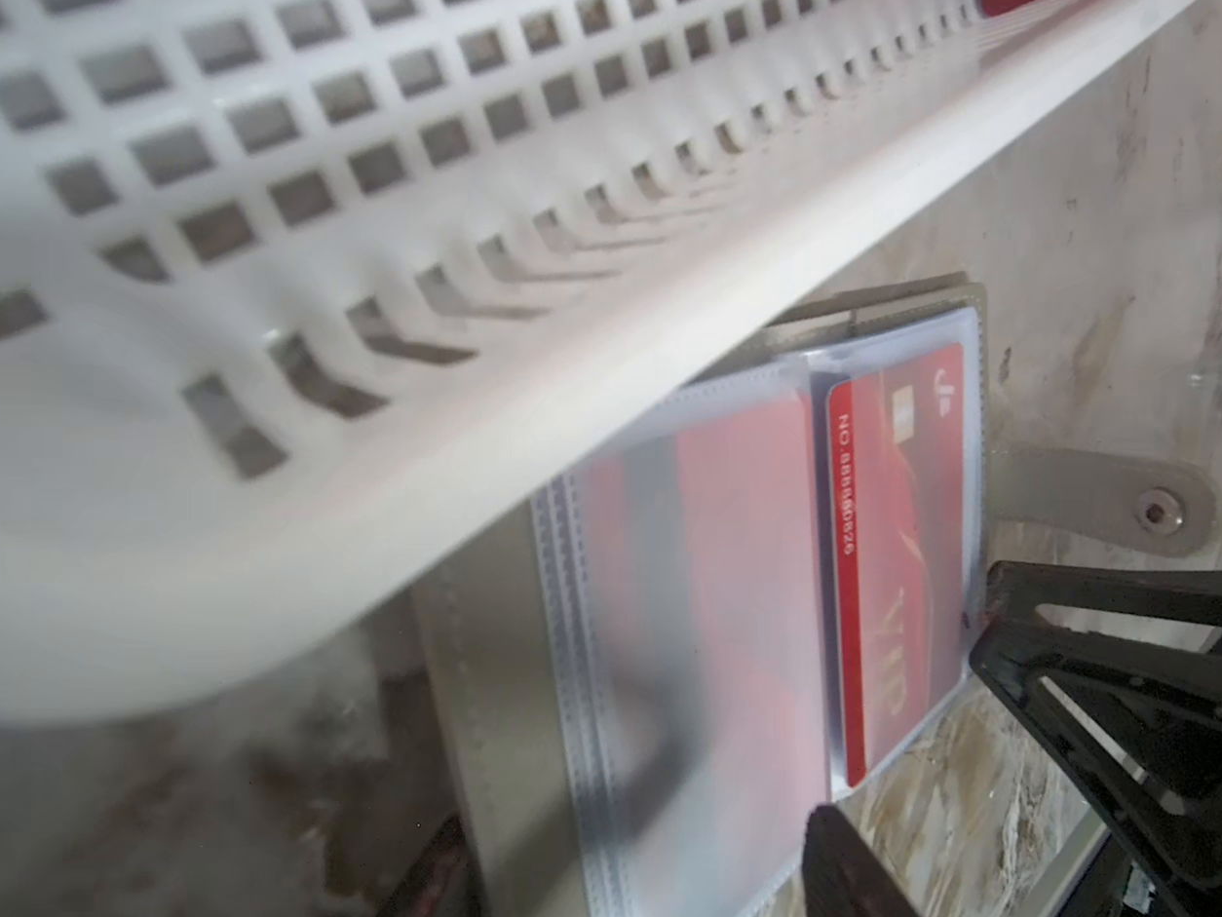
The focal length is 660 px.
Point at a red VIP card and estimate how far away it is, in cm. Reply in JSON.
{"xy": [898, 428], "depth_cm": 14.2}
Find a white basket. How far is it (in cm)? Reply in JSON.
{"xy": [99, 204], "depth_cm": 6.4}
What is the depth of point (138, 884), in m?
0.075
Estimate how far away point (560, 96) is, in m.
0.092
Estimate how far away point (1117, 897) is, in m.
0.306
